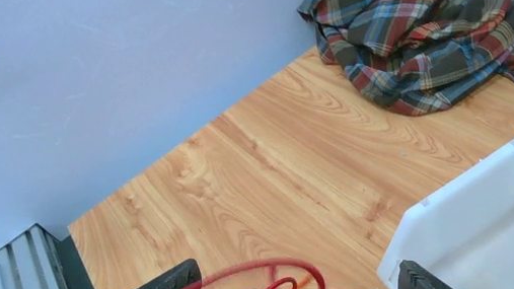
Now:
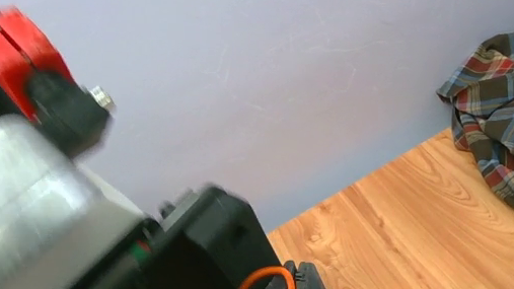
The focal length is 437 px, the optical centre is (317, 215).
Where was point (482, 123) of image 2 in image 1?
[344, 32]
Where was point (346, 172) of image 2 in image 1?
[213, 105]
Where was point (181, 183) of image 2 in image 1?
[11, 128]
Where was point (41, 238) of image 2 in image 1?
moved
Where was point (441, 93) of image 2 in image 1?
[302, 11]
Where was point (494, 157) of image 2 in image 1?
[359, 62]
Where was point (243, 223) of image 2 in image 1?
moved
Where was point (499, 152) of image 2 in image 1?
[364, 57]
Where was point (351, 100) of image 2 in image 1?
[204, 20]
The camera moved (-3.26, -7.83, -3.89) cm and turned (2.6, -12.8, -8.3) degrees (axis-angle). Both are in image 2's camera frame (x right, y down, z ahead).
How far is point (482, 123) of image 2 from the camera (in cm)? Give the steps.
In image 1: (344, 32)
Lens distortion: small
With the camera's turn undone = (344, 32) rotated by (-2.6, 12.8, 8.3) degrees = (469, 60)
Disparity in y = 60 - 123 = -63 px
Pixels from centre = 60 - 215 = -155 px
Depth = (focal length · move down - pixels from centre · move ahead) / disparity = (437 · (-7.83) - (-155) · (-3.89)) / (-63) = (-3421.71 - 602.95) / (-63) = -4024.66 / (-63) = 63.9 cm
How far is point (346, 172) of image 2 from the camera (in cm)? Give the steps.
In image 1: (213, 105)
Lens distortion: small
With the camera's turn undone = (213, 105) rotated by (-2.6, 12.8, 8.3) degrees = (328, 122)
Disparity in y = 122 - 172 = -50 px
Pixels from centre = 122 - 215 = -93 px
Depth = (focal length · move down - pixels from centre · move ahead) / disparity = (437 · (-7.83) - (-93) · (-3.89)) / (-50) = (-3421.71 - 361.77) / (-50) = -3783.48 / (-50) = 75.7 cm
